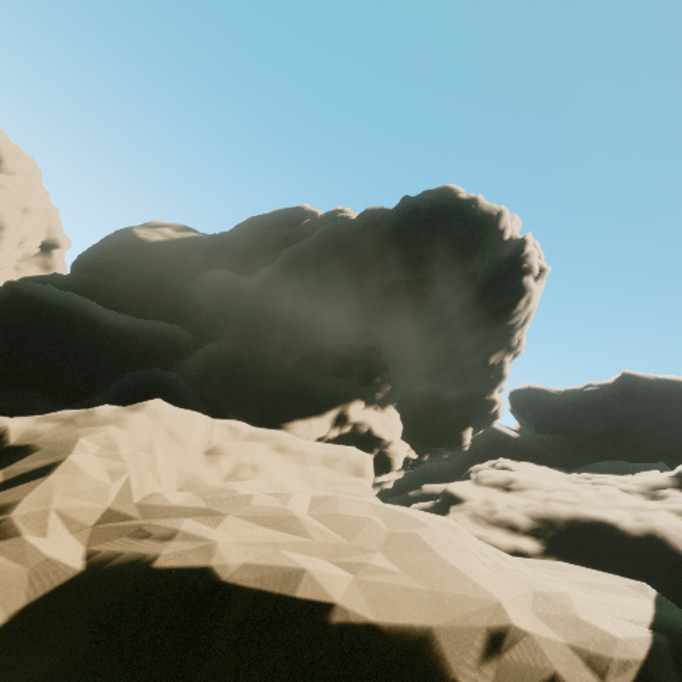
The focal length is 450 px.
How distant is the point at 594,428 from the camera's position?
54.2 m

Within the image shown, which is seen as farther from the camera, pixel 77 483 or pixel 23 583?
pixel 77 483

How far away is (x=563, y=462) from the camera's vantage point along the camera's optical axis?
46619 mm

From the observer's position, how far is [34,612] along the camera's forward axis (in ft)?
11.5

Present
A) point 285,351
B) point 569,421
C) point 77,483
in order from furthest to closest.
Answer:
point 569,421 → point 285,351 → point 77,483

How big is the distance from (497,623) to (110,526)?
350 cm

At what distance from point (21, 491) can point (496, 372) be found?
132 feet

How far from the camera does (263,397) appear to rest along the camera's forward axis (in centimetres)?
2468

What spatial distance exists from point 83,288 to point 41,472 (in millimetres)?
39587

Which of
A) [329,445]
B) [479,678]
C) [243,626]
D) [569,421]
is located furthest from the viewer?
[569,421]

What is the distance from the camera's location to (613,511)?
2530 centimetres

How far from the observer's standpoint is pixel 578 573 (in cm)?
516

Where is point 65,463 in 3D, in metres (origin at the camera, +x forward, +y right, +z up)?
(4.63, -2.76, -1.22)

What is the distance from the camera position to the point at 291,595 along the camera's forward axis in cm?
350

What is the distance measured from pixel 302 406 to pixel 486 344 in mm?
19640

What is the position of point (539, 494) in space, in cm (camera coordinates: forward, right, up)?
(2775, 1224, -938)

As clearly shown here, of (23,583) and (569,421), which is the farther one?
(569,421)

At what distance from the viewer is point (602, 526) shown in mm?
24332

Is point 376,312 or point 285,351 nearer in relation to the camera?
point 285,351

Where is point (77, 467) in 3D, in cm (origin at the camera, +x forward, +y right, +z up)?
(465, -265, -127)

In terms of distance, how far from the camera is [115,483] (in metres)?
4.70

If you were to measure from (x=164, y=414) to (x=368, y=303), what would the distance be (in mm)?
25584

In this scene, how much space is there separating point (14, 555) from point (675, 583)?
26517 mm
